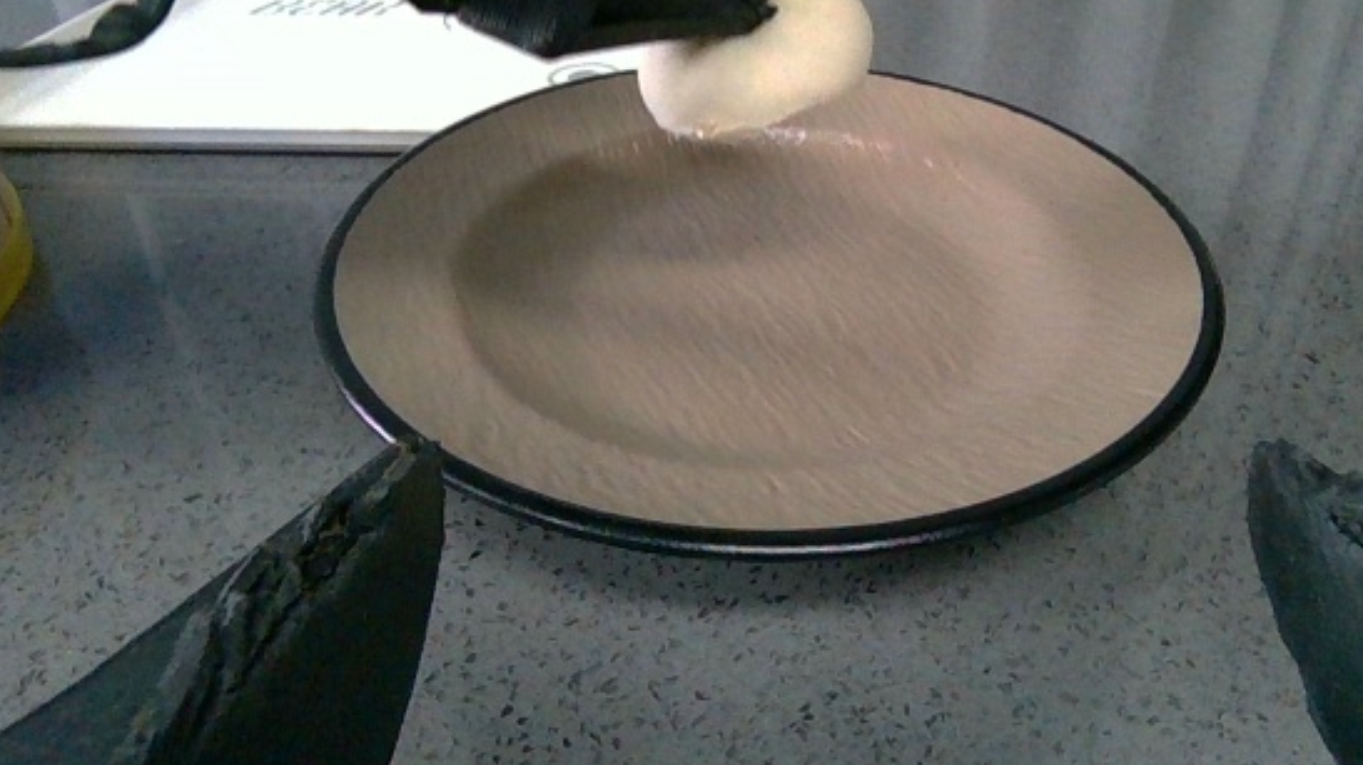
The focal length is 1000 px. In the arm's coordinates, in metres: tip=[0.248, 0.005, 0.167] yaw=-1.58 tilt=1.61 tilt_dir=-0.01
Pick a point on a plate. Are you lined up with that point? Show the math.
Plate: at (895, 320)
Where the gripper would land, going straight down: below the image
Offset right in the image ≈ 0.031 m
Offset up in the image ≈ 0.158 m
Image right, in the arm's axes = (cos(yaw), sin(yaw)) = (cos(-1.58), sin(-1.58)) = (-0.009, -1.000)
Image up, in the arm's axes = (-sin(yaw), cos(yaw)) = (1.000, -0.009)
Move = offset right × image right + offset up × image up = 0.031 × (-0.009, -1.000) + 0.158 × (1.000, -0.009) = (0.158, -0.032) m
Target = tip + move = (0.248, 0.005) + (0.158, -0.032) = (0.406, -0.027) m
Distance to move = √(0.158² + (-0.032)²) = 0.161 m
Lined up (within 0.02 m)? 0.161 ≥ 0.02, so no
